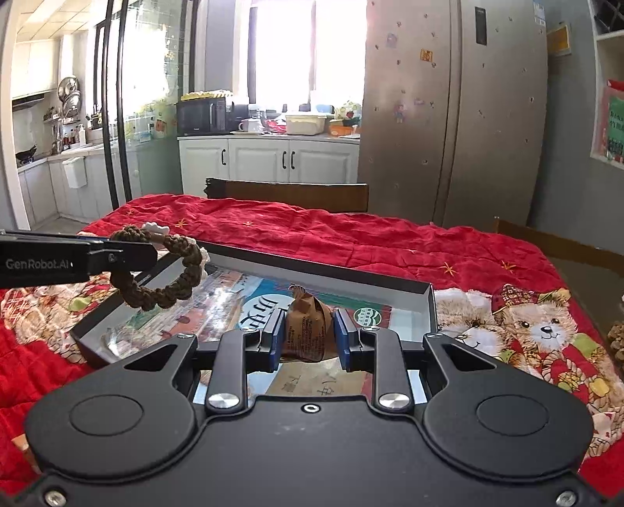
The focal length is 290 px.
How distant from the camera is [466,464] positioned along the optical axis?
0.110 ft

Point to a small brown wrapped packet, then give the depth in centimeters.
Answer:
(306,332), 13.1 centimeters

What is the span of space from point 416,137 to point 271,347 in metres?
1.292

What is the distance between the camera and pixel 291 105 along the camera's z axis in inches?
79.94

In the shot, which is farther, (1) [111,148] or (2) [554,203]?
(1) [111,148]

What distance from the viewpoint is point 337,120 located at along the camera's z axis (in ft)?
5.629

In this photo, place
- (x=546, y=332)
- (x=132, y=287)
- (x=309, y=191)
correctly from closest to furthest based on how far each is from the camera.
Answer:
(x=132, y=287)
(x=546, y=332)
(x=309, y=191)

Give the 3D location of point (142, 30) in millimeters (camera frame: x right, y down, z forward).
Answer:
(-1187, -1514, 1354)

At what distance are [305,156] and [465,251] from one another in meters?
1.418

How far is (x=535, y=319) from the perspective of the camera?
0.912 feet

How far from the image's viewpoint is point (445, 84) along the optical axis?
1.030 m

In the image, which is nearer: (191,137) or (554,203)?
(554,203)

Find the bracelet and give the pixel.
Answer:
(163, 273)

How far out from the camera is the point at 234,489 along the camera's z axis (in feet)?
0.106

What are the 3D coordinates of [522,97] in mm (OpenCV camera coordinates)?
(964, -674, 929)

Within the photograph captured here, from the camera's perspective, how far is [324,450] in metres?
0.042

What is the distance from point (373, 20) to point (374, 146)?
0.610 meters

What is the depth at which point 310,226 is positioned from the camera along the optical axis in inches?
20.34

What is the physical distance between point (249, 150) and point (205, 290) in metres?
1.633
